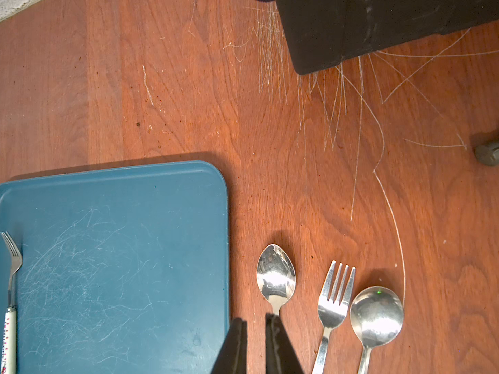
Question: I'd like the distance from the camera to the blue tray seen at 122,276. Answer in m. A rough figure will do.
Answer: 0.26 meters

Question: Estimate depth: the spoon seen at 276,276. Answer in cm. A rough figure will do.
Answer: 20 centimeters

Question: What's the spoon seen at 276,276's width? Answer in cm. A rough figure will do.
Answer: 4 centimeters

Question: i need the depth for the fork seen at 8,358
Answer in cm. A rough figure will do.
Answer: 30 centimeters

